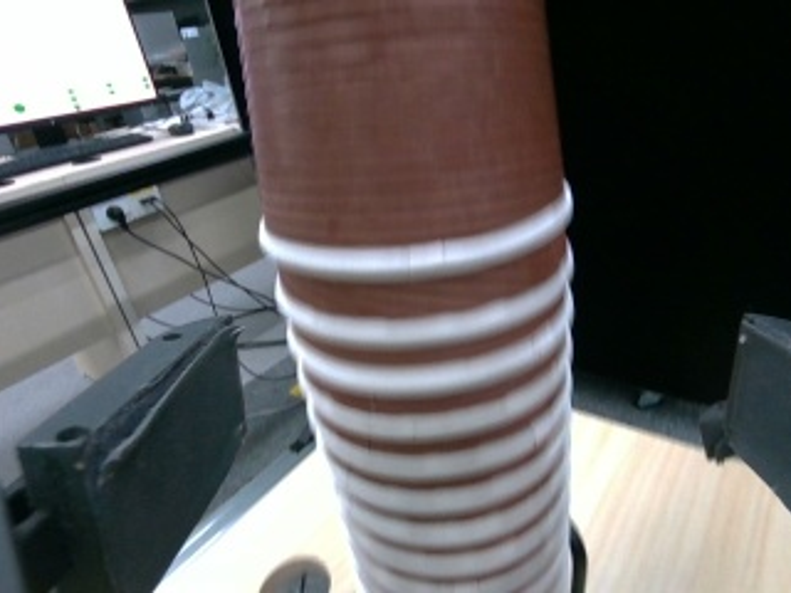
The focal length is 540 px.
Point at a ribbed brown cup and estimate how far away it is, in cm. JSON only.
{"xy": [401, 87], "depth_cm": 10.7}
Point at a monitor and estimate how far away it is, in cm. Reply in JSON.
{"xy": [28, 63], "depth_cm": 134.4}
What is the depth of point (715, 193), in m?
0.565
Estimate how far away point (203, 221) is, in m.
1.499
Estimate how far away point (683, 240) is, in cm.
60.6
